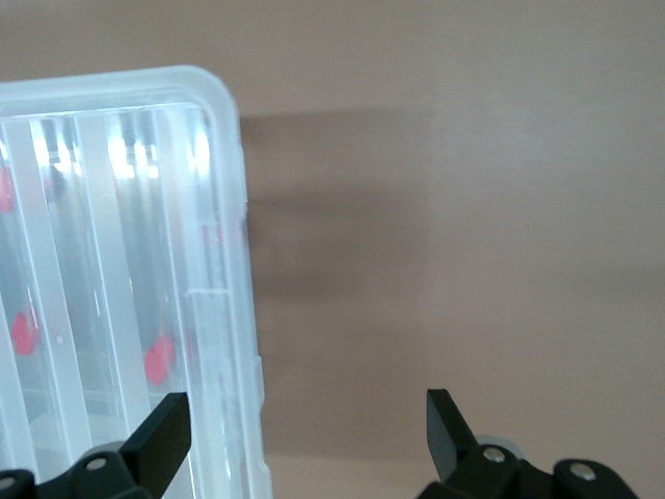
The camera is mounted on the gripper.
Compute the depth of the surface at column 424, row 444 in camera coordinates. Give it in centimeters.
Maybe 48.2 centimeters.

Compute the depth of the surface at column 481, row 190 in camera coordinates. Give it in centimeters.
Maybe 41.6 centimeters.

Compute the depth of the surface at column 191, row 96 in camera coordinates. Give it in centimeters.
Maybe 25.8 centimeters.

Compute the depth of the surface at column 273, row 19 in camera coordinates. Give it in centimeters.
Maybe 40.8 centimeters.

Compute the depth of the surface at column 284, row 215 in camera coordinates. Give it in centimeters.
Maybe 45.0 centimeters.

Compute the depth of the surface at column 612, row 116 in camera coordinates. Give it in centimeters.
Maybe 38.4 centimeters.

